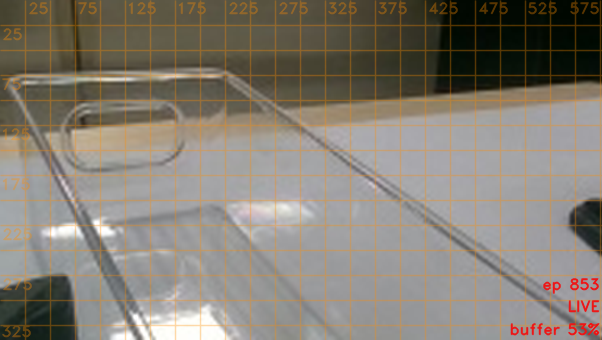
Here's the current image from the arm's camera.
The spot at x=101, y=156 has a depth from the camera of 34.5 cm.
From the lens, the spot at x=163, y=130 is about 35.5 cm away.
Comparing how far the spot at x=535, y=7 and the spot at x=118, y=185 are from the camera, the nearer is the spot at x=118, y=185.
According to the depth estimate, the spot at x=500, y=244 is 36.3 cm from the camera.
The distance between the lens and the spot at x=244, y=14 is 172.1 cm.
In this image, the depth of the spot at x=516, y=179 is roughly 44.6 cm.
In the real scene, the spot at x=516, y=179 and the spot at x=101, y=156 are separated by 25.4 cm, point to point.
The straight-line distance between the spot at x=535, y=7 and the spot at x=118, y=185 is 142.2 cm.
